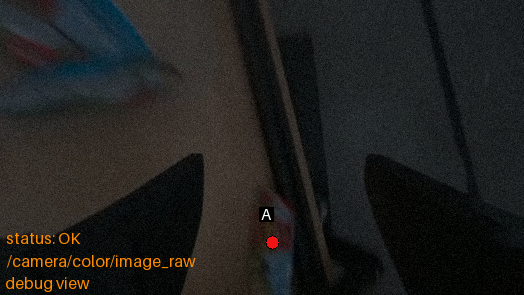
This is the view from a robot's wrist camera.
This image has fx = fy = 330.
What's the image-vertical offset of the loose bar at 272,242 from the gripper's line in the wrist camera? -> 0.139 m down.
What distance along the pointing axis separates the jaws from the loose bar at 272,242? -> 0.127 m.
